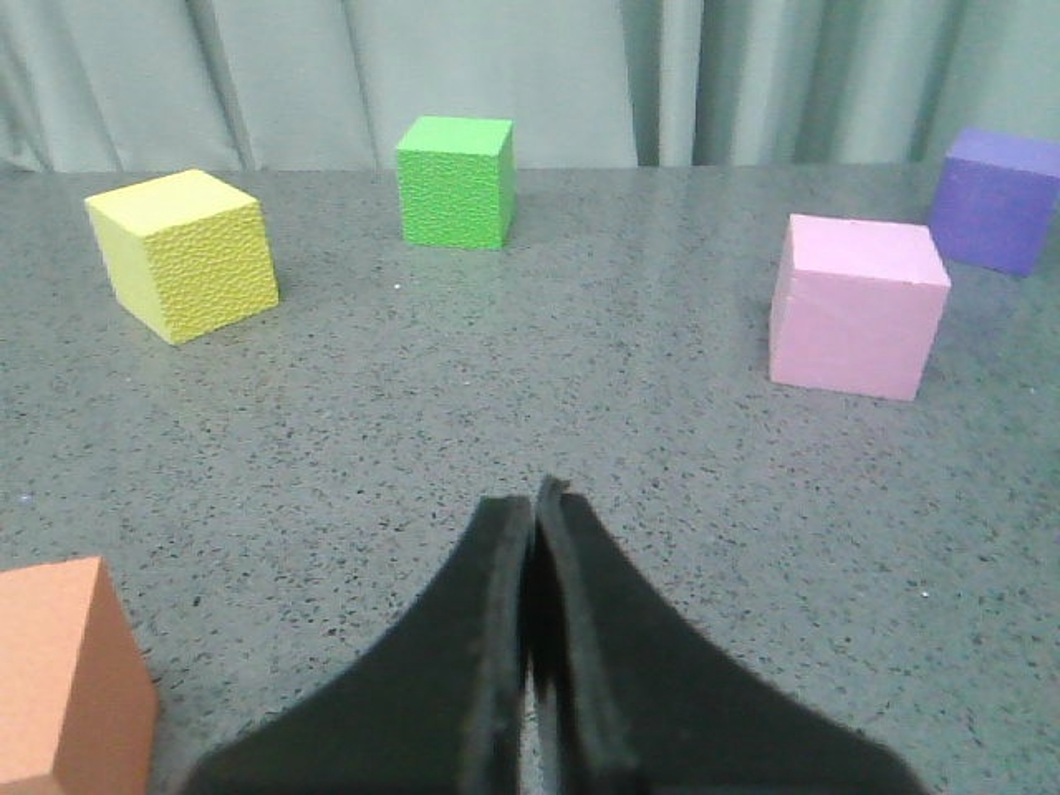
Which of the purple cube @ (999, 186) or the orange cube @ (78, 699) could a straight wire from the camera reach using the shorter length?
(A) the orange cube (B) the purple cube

(A) the orange cube

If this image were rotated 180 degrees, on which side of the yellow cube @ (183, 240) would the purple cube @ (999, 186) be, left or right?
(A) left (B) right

(A) left

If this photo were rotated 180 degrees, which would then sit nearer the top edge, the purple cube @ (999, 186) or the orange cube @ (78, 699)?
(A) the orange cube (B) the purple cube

(A) the orange cube

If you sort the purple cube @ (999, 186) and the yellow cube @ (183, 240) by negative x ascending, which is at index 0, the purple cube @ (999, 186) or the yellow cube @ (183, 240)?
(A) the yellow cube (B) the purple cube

(B) the purple cube

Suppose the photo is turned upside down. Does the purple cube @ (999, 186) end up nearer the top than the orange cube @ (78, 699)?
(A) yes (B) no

(B) no

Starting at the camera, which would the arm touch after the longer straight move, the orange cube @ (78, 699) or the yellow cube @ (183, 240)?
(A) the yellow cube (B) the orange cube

(A) the yellow cube

